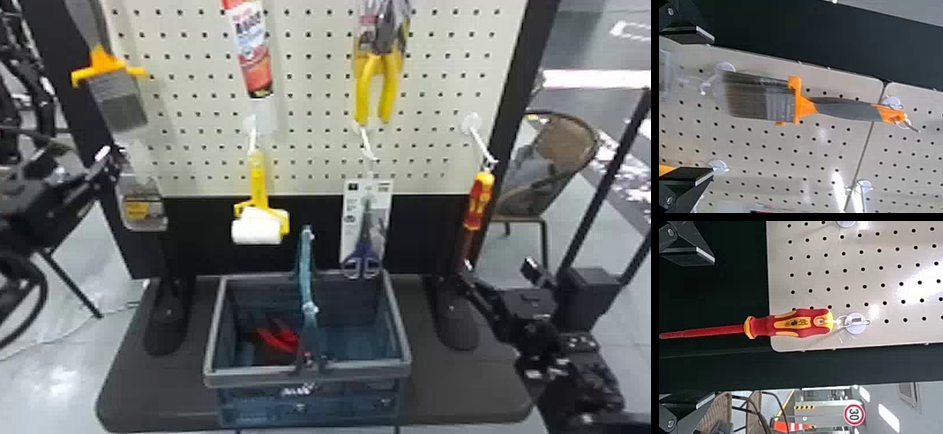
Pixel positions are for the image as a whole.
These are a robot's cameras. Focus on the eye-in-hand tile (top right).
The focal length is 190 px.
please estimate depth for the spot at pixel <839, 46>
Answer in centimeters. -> 33.7 centimeters
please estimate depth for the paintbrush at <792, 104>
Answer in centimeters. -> 22.8 centimeters
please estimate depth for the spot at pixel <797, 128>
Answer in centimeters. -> 34.3 centimeters
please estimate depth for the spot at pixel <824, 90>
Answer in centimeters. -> 32.6 centimeters
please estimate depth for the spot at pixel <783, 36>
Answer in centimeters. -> 32.7 centimeters
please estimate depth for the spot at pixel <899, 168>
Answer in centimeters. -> 37.8 centimeters
